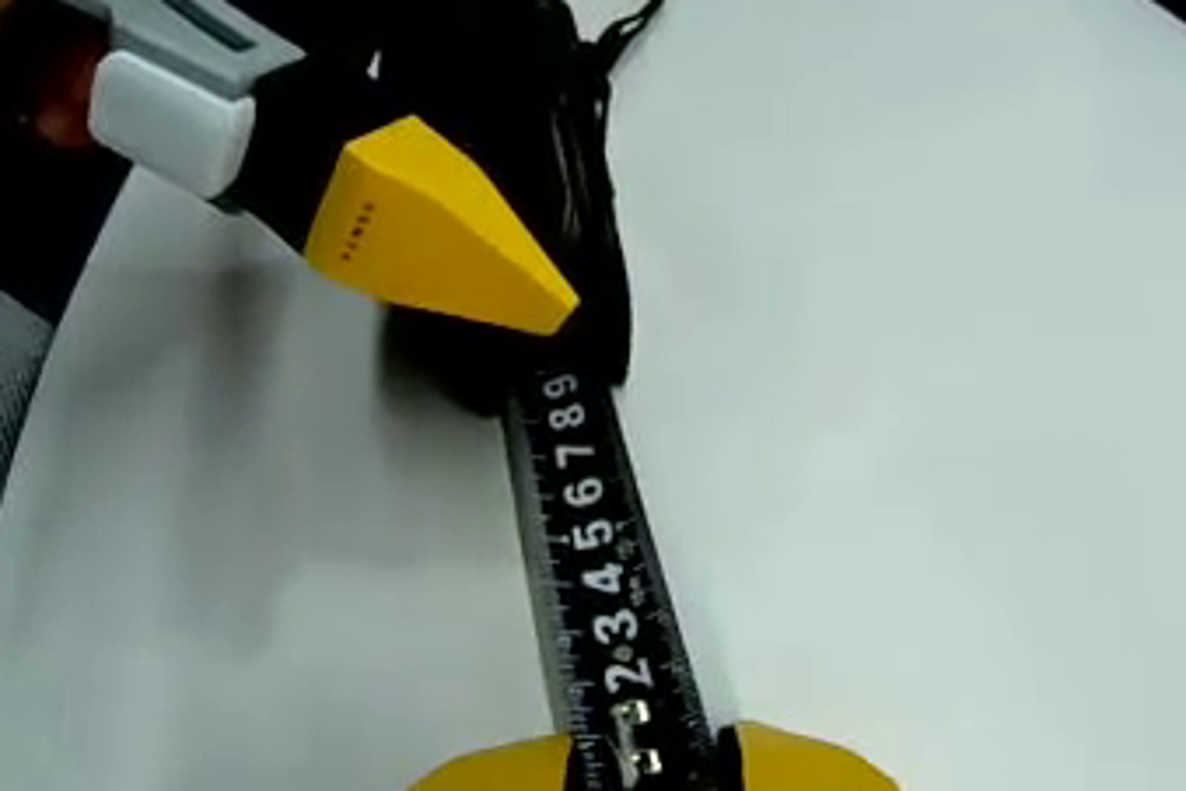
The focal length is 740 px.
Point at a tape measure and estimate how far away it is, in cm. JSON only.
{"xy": [617, 663], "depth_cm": 11.3}
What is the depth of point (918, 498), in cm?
16.0
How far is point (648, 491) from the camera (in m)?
0.169
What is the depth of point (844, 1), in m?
0.325
